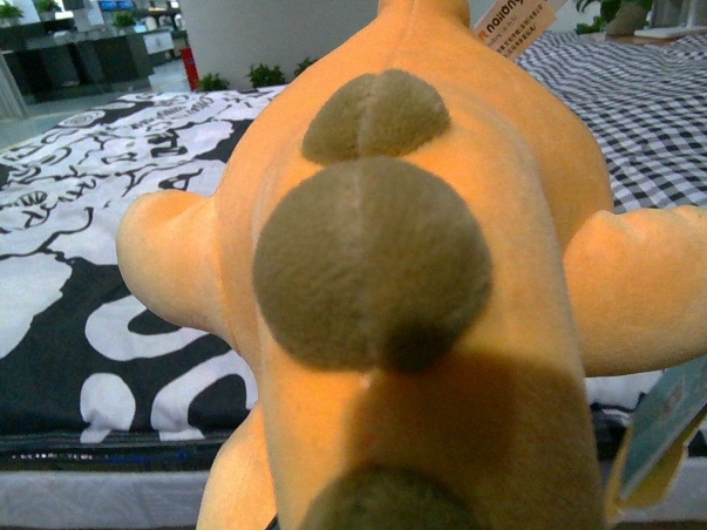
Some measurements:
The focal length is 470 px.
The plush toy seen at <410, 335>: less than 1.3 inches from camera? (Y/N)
N

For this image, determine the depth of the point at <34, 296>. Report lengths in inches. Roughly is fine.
It's 17 inches away.

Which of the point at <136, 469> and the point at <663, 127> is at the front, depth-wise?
Going with the point at <136, 469>.

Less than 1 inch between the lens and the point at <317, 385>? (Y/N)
N

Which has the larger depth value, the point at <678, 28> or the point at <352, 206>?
My answer is the point at <678, 28>.

